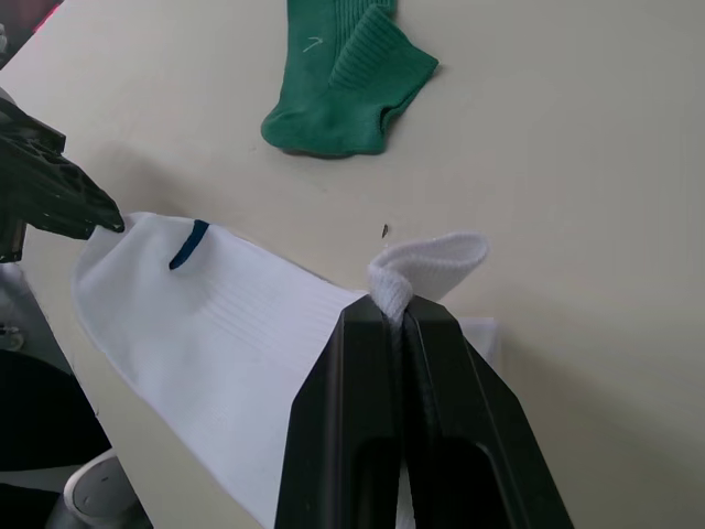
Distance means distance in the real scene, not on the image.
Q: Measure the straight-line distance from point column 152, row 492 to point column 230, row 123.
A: 214 millimeters.
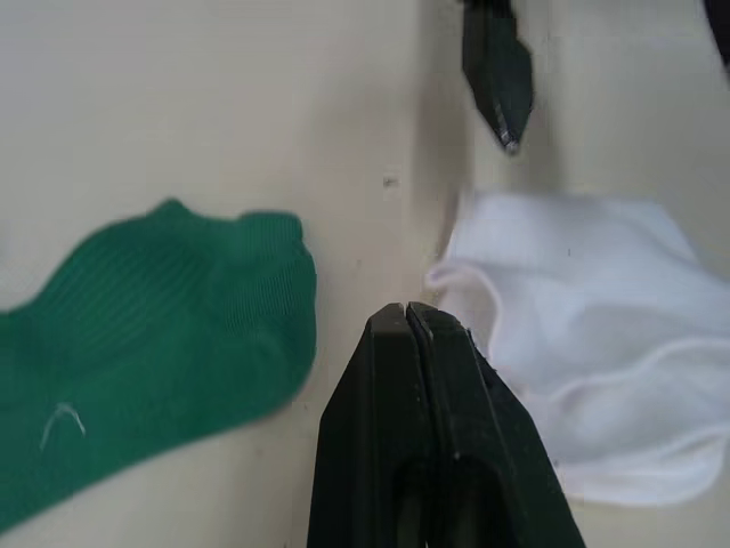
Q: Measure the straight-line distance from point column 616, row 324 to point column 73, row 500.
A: 188 millimeters.
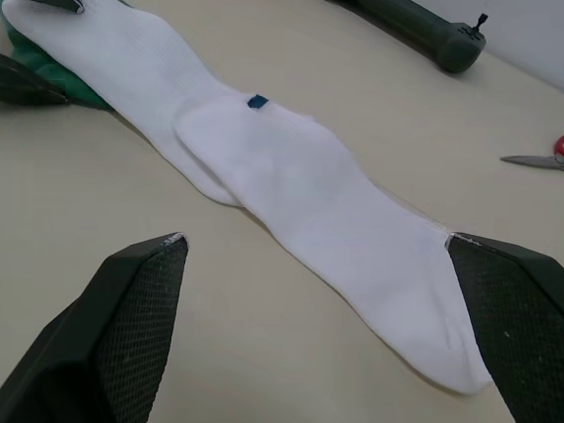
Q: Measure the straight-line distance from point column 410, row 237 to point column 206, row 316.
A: 126 millimeters.
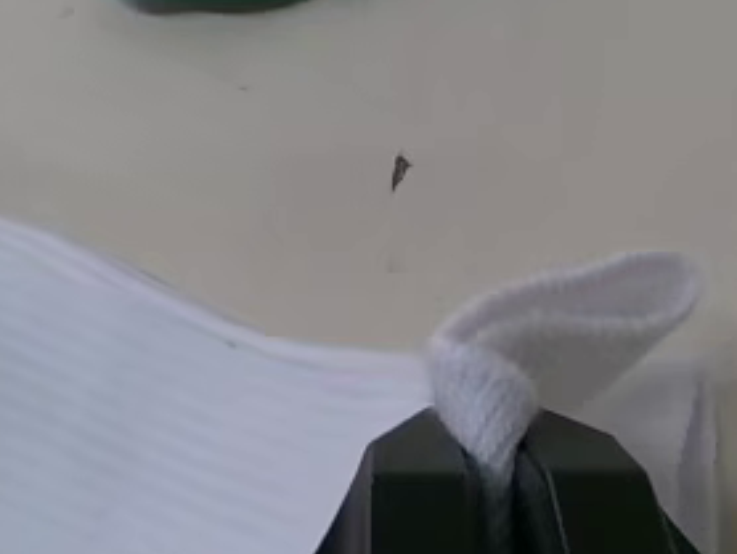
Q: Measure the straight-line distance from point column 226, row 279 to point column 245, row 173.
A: 23 millimeters.
